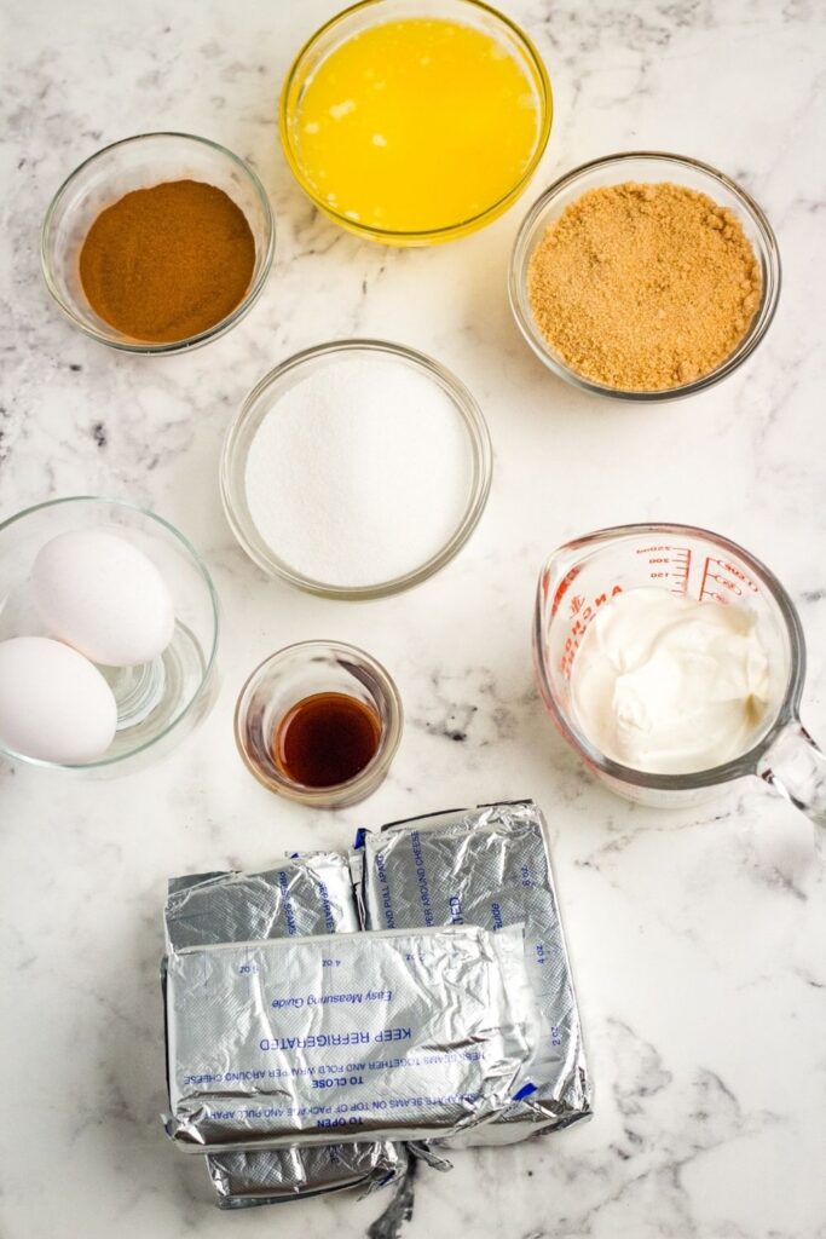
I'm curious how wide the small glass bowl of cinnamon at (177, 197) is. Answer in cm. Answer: Looks like 8.1 centimeters.
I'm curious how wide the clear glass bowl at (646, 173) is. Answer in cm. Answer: Looks like 9.5 centimeters.
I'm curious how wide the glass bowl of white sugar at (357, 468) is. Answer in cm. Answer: Looks like 9.7 centimeters.
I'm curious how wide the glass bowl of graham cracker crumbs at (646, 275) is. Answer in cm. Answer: Looks like 9.5 centimeters.
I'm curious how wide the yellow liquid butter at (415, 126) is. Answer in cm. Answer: Looks like 9.0 centimeters.
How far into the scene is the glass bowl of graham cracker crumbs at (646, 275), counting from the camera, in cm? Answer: Roughly 65.1 centimeters.
